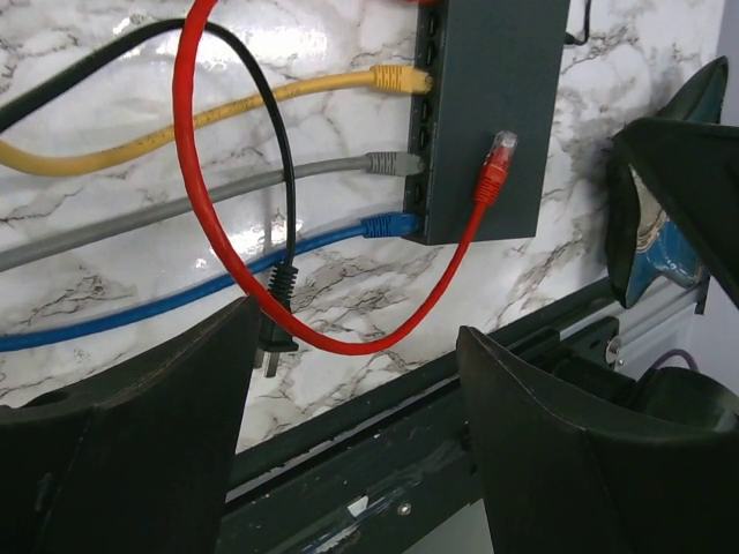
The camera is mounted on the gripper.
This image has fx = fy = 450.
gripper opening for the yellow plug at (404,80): 13 millimeters
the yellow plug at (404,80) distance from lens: 230 millimeters
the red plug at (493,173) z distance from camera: 258 millimeters
